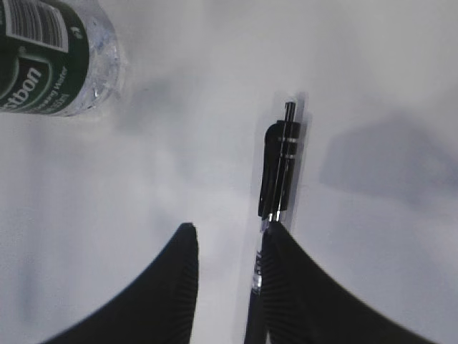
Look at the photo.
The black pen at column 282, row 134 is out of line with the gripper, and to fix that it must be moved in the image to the left.
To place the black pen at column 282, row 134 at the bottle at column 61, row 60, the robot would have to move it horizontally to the left in the image.
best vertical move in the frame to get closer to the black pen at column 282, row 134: up
